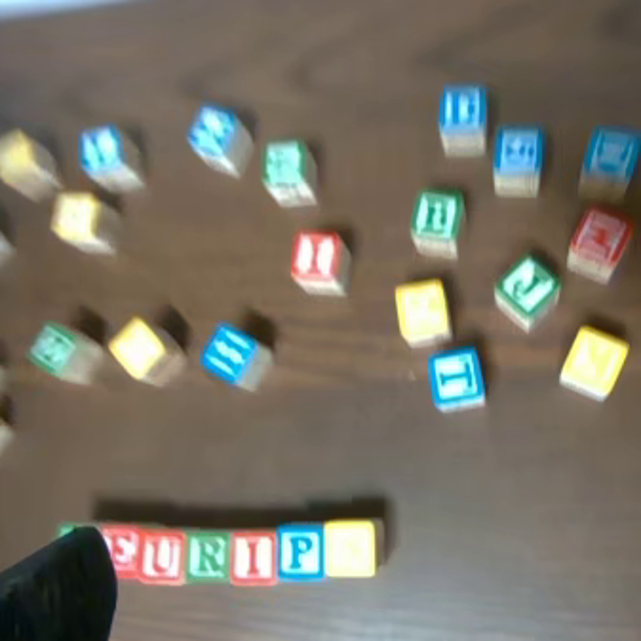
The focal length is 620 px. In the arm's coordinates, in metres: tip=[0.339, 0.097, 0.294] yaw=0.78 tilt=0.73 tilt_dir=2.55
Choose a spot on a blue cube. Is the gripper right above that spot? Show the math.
Blue cube: pixel (457, 381)
Spot straight below the gripper: (494, 532)
Offset right in the picture ≈ -0.017 m
Offset up in the picture ≈ 0.088 m
Picture right, in the arm's axes = (cos(yaw), sin(yaw)) = (cos(0.78), sin(0.78)) = (0.711, 0.703)
Picture up, in the arm's axes = (-sin(yaw), cos(yaw)) = (-0.703, 0.711)
Move = offset right * picture right + offset up * picture up = -0.017 * (0.711, 0.703) + 0.088 * (-0.703, 0.711) = (-0.074, 0.051) m
New position = tip + move = (0.339, 0.097) + (-0.074, 0.051) = (0.265, 0.148) m
Distance to move = sqrt((-0.074)^2 + 0.051^2) = 0.090 m
Lined up (within 0.02 m)? 0.090 >= 0.02, so no
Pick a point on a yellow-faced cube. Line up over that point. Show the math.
Yellow-faced cube: pixel (423, 314)
Spot straight below the gripper: (494, 532)
Offset right in the picture ≈ -0.038 m
Offset up in the picture ≈ 0.131 m
Picture right, in the arm's axes = (cos(yaw), sin(yaw)) = (cos(0.78), sin(0.78)) = (0.711, 0.703)
Picture up, in the arm's axes = (-sin(yaw), cos(yaw)) = (-0.703, 0.711)
Move = offset right * picture right + offset up * picture up = -0.038 * (0.711, 0.703) + 0.131 * (-0.703, 0.711) = (-0.119, 0.066) m
New position = tip + move = (0.339, 0.097) + (-0.119, 0.066) = (0.220, 0.163) m
Distance to move = sqrt((-0.119)^2 + 0.066^2) = 0.136 m
Lined up already (within 0.02 m)? 0.136 >= 0.02, so no
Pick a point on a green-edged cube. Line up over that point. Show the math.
Green-edged cube: pixel (529, 286)
Spot straight below the gripper: (494, 532)
Offset right in the picture ≈ 0.028 m
Offset up in the picture ≈ 0.145 m
Picture right, in the arm's axes = (cos(yaw), sin(yaw)) = (cos(0.78), sin(0.78)) = (0.711, 0.703)
Picture up, in the arm's axes = (-sin(yaw), cos(yaw)) = (-0.703, 0.711)
Move = offset right * picture right + offset up * picture up = 0.028 * (0.711, 0.703) + 0.145 * (-0.703, 0.711) = (-0.082, 0.123) m
New position = tip + move = (0.339, 0.097) + (-0.082, 0.123) = (0.257, 0.220) m
Distance to move = sqrt((-0.082)^2 + 0.123^2) = 0.148 m
Lined up already (within 0.02 m)? 0.148 >= 0.02, so no
